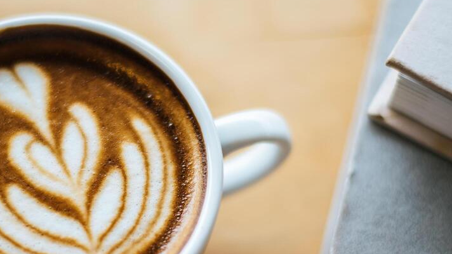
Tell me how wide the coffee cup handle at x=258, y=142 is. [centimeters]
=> 2.2 cm.
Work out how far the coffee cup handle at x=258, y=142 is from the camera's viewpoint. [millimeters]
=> 248 mm.
